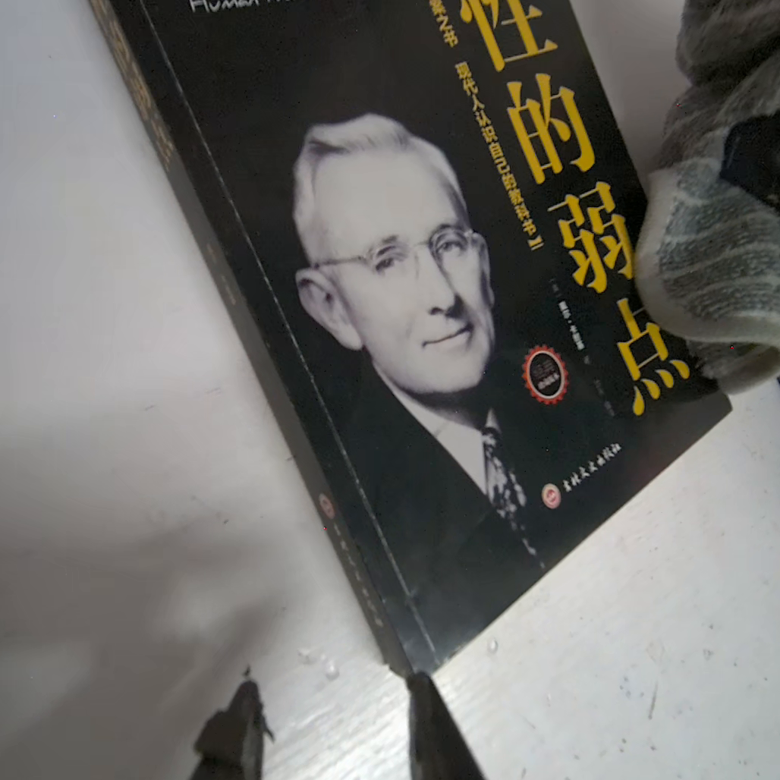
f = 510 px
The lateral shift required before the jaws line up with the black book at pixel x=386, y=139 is 1.6 cm to the right.
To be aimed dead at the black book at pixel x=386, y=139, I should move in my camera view up.
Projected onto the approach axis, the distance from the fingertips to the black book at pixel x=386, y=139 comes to 9.7 cm.
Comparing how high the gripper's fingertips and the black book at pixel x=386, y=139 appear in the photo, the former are lower.
